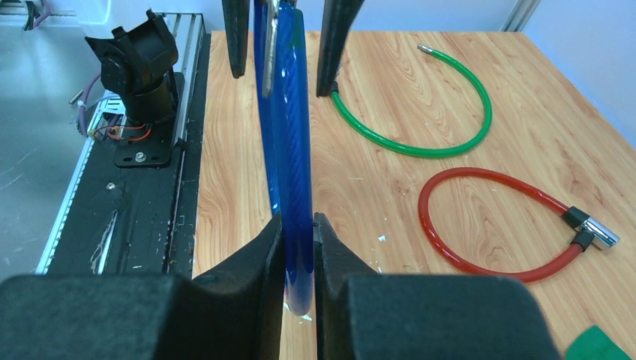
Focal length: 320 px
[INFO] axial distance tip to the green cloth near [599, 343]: 0.3 inches
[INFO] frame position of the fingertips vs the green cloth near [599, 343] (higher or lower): higher
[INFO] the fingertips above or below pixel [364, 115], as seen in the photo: below
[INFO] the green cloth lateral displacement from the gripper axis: right by 12.2 inches
